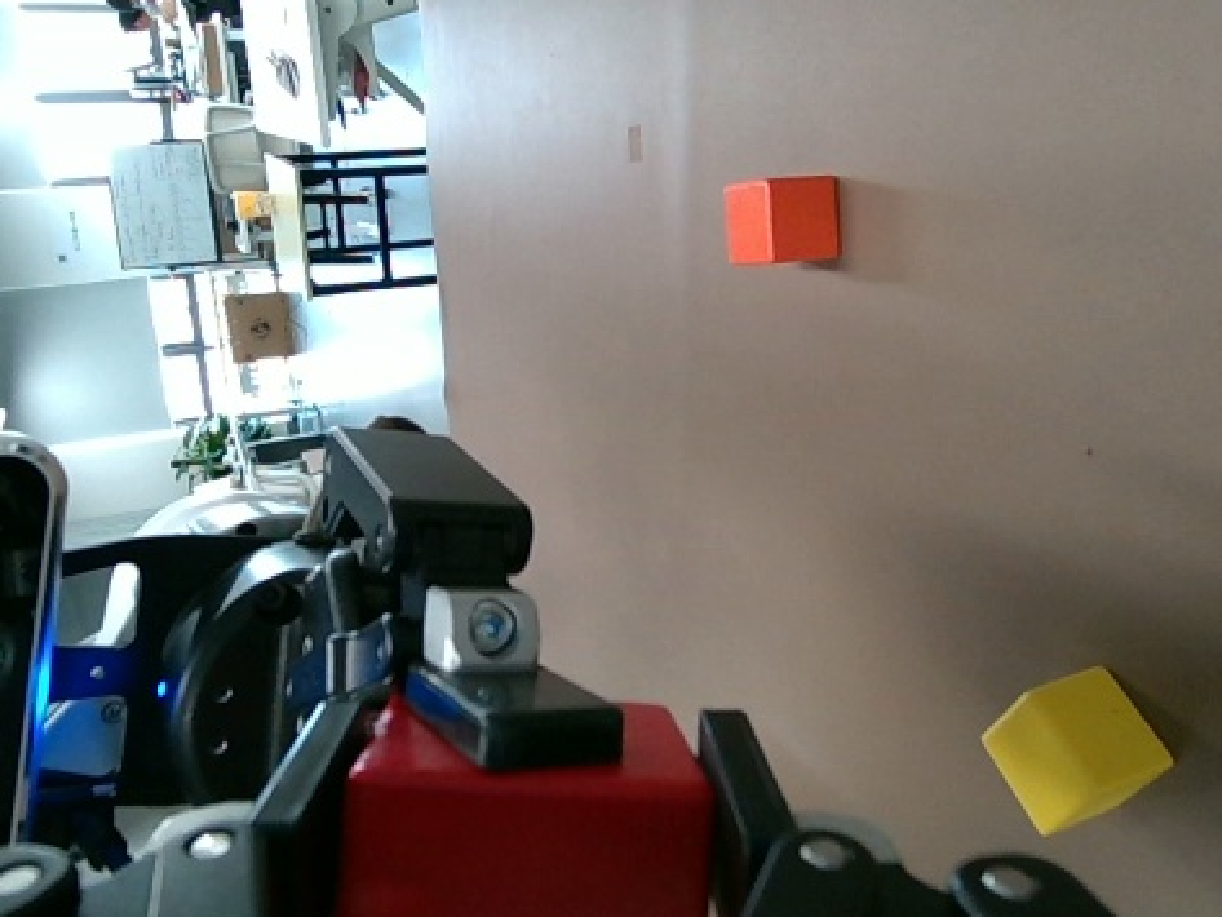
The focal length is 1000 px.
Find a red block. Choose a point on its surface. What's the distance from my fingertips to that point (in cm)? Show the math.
Where the fingertips would meet: pixel (542, 760), depth: about 16.4 cm
Red block: pixel (507, 889), depth: about 13.7 cm
Forward = object depth - fingertip depth = 13.7 - 16.4 = -2.7 cm
Right of the fingertips: about -0.3 cm
Down from the fingertips: about 0.8 cm
Straight-line distance = sqrt(forward^2 + right^2 + down^2) = sqrt((-2.7)^2 + (-0.3)^2 + 0.8^2) = 2.8 cm
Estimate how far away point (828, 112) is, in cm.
58.1
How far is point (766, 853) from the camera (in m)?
0.118
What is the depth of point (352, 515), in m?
0.238
